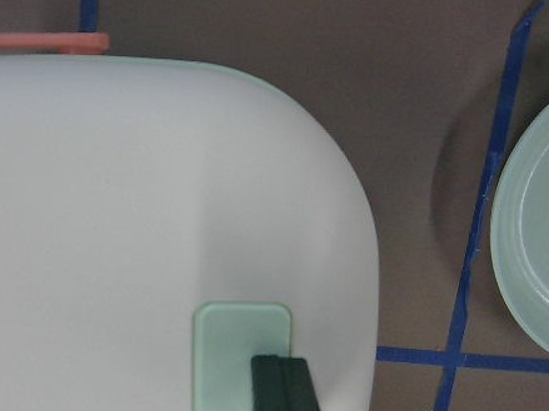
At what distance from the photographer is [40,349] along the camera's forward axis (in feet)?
0.540

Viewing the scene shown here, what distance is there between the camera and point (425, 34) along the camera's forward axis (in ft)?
1.078

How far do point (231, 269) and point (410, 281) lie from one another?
0.746ft

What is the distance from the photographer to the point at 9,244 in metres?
0.156

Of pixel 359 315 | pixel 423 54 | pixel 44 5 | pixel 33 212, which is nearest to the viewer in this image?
pixel 33 212

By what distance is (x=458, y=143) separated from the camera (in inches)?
13.66

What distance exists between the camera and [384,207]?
35.3 centimetres

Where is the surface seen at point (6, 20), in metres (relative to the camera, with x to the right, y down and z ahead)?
(-0.147, -0.102, 0.306)

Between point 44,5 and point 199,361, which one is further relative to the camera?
point 44,5

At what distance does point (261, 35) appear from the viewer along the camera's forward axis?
32.0 cm

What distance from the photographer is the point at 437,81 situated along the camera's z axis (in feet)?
1.103

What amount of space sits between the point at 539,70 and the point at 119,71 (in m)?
0.269

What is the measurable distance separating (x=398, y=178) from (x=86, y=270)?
0.756 feet

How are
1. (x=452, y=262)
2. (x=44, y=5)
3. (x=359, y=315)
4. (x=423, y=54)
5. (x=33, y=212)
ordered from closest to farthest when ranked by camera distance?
(x=33, y=212)
(x=359, y=315)
(x=44, y=5)
(x=423, y=54)
(x=452, y=262)

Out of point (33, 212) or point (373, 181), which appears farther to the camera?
point (373, 181)

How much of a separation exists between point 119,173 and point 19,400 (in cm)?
7.5

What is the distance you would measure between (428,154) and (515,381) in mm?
166

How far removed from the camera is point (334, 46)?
0.326 m

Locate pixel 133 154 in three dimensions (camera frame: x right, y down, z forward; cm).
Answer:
(-3.8, -1.4, 15.4)

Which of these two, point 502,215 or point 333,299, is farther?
point 502,215

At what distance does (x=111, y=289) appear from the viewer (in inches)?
6.35

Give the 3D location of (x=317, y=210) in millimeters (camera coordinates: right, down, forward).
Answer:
(12, 1, 166)

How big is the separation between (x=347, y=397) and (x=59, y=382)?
86 millimetres
